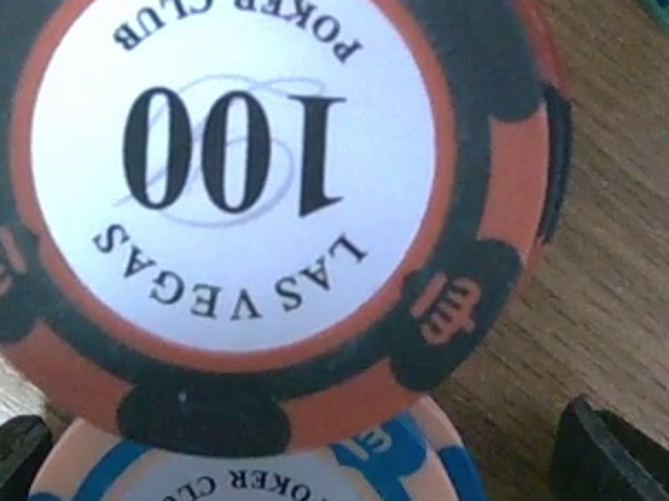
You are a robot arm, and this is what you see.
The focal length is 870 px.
[INFO] deeper object, pixel (12, 257) vs pixel (659, 305): Pixel (659, 305).
[INFO] distance from camera to pixel (665, 343): 9.9 centimetres.
[INFO] distance from camera to pixel (173, 495): 7.5 centimetres.
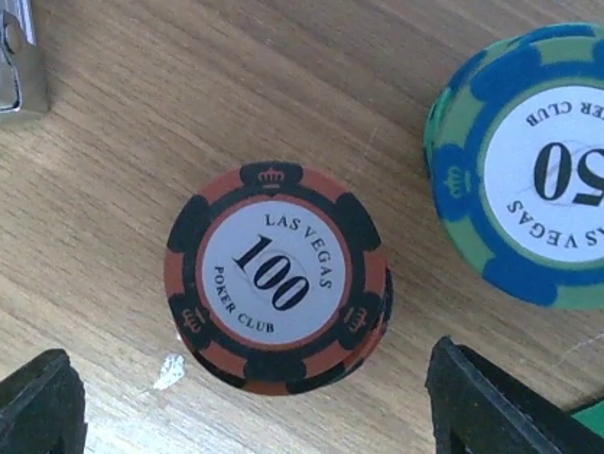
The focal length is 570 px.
[INFO] deeper object, pixel (237, 87) vs pixel (463, 175): Pixel (237, 87).
[INFO] distance from camera to pixel (46, 324): 12.8 centimetres.
[INFO] distance from camera to pixel (77, 352): 12.9 centimetres.
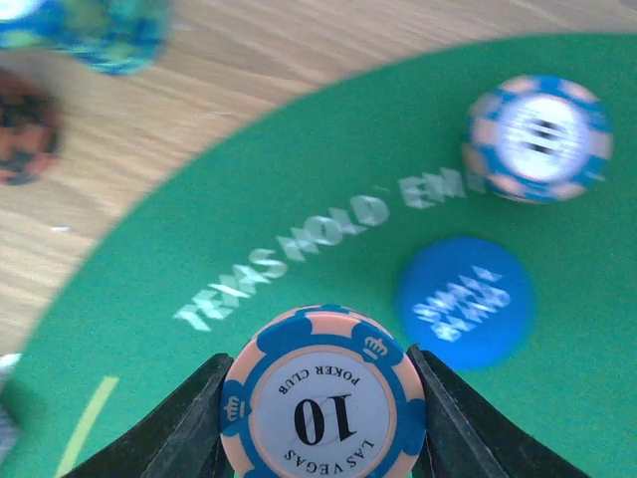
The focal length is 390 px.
[INFO] distance from camera to pixel (52, 341): 14.9 centimetres.
[INFO] distance from camera to pixel (383, 246): 14.4 centimetres.
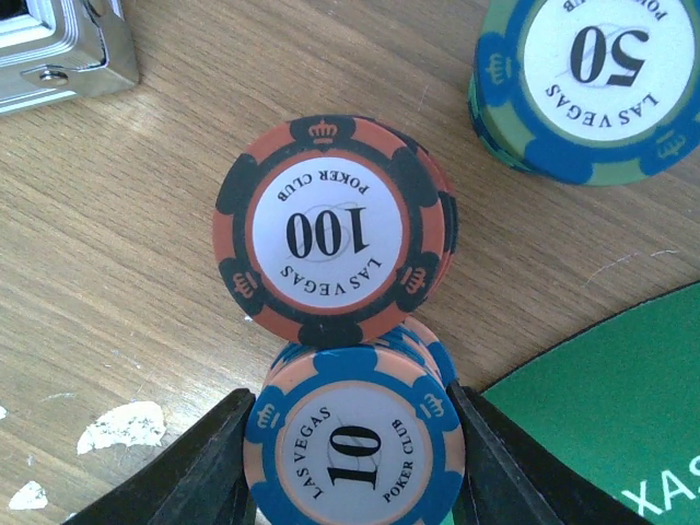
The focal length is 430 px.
[INFO] distance from camera to pixel (323, 172): 7.2 centimetres.
[INFO] distance from camera to pixel (661, 63): 6.5 centimetres.
